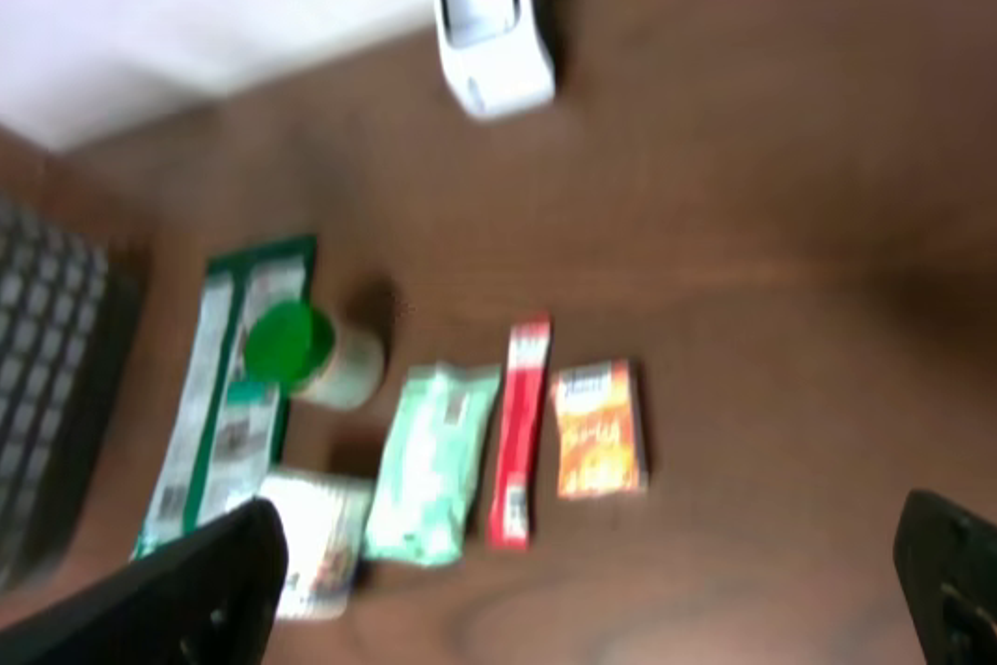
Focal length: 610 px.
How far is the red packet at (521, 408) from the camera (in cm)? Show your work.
Real span ≈ 15.4 cm
Edge pixels: (507, 546), (530, 323)
Span in the image = √((530 - 507)² + (546 - 323)²) = 224 px
Depth = focal length · real span / span in the image = 610 · 15.4 / 224 = 41.9 cm
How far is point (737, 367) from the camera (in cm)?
38.1
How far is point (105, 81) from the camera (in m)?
0.760
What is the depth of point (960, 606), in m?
0.081
